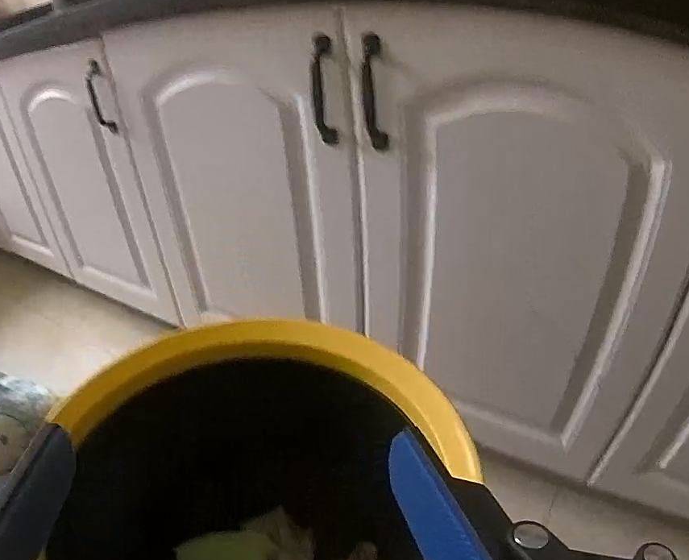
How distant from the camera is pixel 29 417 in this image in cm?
25.7

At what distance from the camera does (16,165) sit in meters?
0.947

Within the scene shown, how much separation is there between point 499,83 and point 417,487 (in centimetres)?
41.3

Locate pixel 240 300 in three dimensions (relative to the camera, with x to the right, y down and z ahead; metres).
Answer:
(-0.173, 0.033, 0.812)

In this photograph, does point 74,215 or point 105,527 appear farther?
point 74,215

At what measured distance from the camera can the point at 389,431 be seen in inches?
12.28

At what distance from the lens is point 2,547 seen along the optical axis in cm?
6.3

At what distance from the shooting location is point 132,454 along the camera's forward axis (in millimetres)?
322

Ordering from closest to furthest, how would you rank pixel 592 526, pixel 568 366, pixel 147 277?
pixel 568 366 < pixel 592 526 < pixel 147 277

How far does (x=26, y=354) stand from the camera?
3.428ft

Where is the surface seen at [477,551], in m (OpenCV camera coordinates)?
(0.027, 0.047, 0.078)

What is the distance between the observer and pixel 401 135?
0.507 m

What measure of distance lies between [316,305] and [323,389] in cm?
39.5

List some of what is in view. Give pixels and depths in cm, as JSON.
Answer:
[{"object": "yellow bin", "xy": [248, 536], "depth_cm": 37.4}]

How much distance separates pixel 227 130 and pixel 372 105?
22.5 cm

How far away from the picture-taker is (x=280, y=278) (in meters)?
0.733

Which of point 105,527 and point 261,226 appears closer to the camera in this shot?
point 105,527

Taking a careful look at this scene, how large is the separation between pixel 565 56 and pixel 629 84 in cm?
6.3
